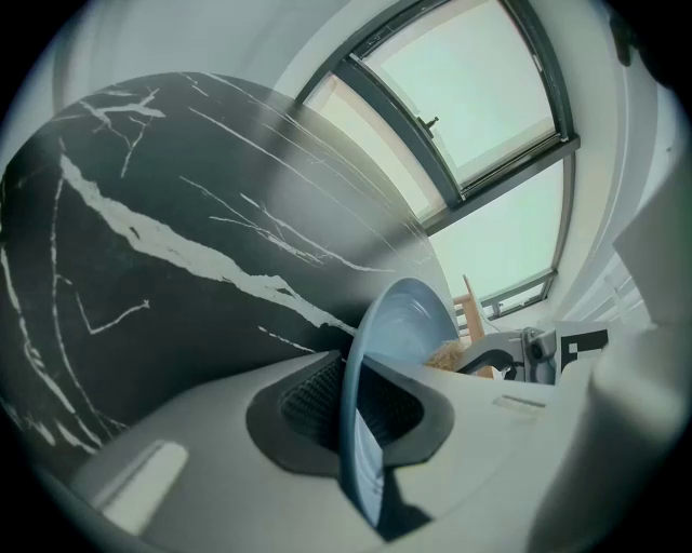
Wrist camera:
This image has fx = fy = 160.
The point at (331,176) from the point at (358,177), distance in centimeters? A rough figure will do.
10
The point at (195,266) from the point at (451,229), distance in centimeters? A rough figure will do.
118
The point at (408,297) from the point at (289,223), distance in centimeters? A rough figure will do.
15
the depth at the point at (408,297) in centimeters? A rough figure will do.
18
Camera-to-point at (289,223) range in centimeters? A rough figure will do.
13
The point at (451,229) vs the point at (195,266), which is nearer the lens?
point at (195,266)
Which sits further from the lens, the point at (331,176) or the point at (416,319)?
point at (331,176)
